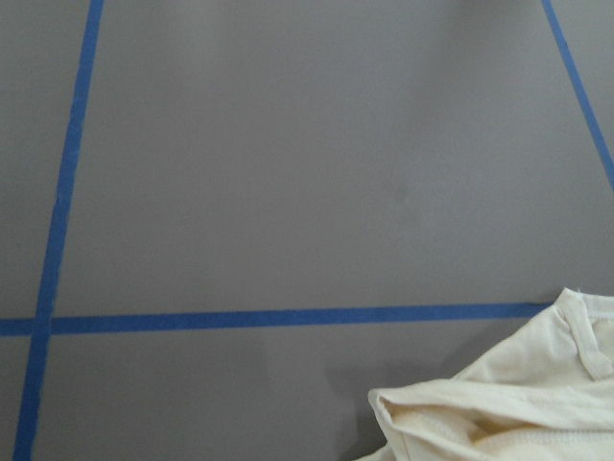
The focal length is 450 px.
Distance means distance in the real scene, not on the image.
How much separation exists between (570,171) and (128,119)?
32.9cm

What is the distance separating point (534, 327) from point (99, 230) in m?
0.276

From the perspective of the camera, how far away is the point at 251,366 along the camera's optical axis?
0.255 metres

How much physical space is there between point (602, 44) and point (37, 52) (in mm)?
474

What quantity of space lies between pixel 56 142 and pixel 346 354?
233 mm

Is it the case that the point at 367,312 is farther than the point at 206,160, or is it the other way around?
the point at 206,160

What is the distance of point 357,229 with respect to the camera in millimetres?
296

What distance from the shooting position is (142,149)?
0.302 metres

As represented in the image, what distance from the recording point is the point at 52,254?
266mm

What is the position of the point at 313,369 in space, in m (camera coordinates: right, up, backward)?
(0.003, -0.079, -0.259)

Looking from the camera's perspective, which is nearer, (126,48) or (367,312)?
(367,312)

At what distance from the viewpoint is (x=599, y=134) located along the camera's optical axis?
1.182 feet

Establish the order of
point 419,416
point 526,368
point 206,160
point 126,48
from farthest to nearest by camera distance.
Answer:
1. point 126,48
2. point 206,160
3. point 526,368
4. point 419,416

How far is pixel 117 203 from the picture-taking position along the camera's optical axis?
284 mm

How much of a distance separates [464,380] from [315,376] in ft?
0.288

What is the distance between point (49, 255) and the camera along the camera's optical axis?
266mm

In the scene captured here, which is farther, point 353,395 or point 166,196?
point 166,196

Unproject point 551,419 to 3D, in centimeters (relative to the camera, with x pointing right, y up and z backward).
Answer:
(14.4, -11.0, -26.3)

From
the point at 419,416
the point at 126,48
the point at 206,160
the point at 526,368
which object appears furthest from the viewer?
the point at 126,48

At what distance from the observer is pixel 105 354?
9.73 inches

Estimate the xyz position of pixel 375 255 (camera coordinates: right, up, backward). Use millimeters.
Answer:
(44, -15, -291)

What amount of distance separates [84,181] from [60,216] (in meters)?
0.027

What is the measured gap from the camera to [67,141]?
0.297m
